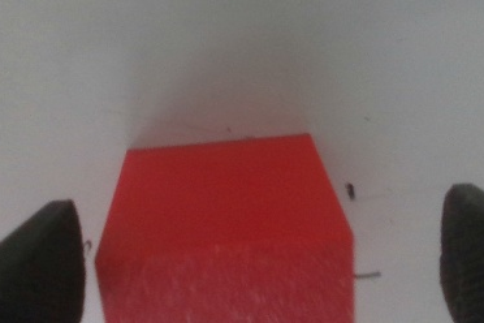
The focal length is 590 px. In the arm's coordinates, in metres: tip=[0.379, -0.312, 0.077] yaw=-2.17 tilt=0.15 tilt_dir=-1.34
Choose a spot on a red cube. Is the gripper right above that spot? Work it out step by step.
Red cube: pixel (227, 245)
Where the gripper would land: (273, 233)
Error right in the picture ≈ -0.009 m
Error up in the picture ≈ 0.003 m
Picture right, in the arm's axes = (cos(yaw), sin(yaw)) = (cos(-2.17), sin(-2.17)) = (-0.564, -0.826)
Picture up, in the arm's axes = (-sin(yaw), cos(yaw)) = (0.826, -0.564)
Move = error right * picture right + error up * picture up = -0.009 * (-0.564, -0.826) + 0.003 * (0.826, -0.564) = (0.008, 0.006) m
New position = tip + move = (0.379, -0.312) + (0.008, 0.006) = (0.387, -0.306) m
Length of the move = sqrt(0.008^2 + 0.006^2) = 0.010 m
Lined up (within 0.02 m)? 0.010 < 0.02, so yes
